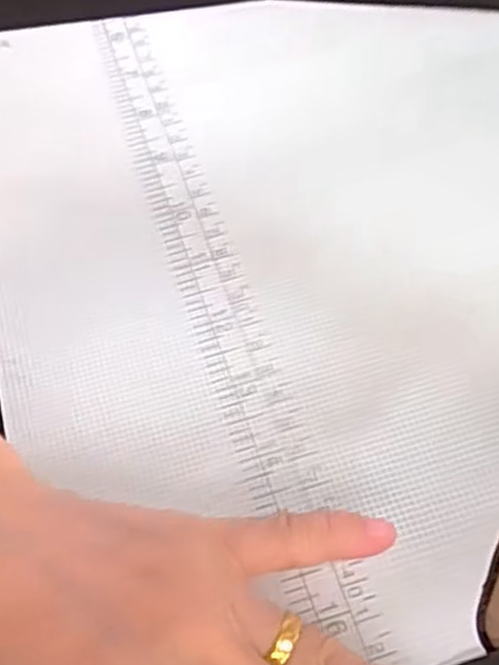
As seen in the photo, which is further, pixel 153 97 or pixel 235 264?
pixel 153 97

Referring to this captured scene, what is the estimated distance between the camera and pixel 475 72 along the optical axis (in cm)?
31.1

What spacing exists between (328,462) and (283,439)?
1.5 centimetres

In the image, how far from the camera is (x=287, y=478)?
220 mm

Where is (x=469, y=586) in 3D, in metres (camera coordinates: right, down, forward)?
(0.059, 0.068, 0.203)

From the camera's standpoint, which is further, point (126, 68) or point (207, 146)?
point (126, 68)

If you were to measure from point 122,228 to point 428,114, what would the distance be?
0.124m

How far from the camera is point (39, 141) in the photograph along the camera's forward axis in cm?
30.2

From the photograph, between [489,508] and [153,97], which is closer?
[489,508]

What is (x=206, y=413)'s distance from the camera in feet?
0.762

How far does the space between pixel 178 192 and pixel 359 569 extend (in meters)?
0.150

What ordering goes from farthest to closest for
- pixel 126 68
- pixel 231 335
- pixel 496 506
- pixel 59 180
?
pixel 126 68 → pixel 59 180 → pixel 231 335 → pixel 496 506

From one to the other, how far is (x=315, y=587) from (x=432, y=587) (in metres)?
0.031

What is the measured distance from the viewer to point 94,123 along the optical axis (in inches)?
12.04

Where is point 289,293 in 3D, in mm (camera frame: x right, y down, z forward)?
(13, -12, 258)

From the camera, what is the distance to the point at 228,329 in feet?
0.820

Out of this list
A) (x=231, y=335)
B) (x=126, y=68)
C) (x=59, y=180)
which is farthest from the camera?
(x=126, y=68)

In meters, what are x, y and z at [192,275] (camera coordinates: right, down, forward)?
(-0.019, -0.019, 0.261)

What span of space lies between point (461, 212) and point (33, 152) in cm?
16.1

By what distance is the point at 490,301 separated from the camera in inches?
10.03

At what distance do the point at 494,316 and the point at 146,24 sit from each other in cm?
19.4

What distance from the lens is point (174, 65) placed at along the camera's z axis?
31.8 cm

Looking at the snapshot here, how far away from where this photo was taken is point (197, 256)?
266mm
